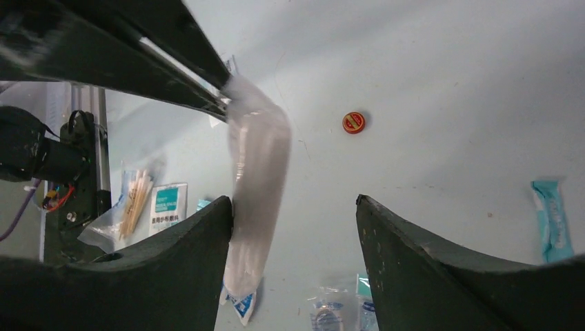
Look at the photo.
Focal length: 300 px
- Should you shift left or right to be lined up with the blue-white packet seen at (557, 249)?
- right
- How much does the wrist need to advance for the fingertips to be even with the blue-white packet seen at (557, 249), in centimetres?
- 2.3 centimetres
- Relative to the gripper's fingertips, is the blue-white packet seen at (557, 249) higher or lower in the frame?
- lower
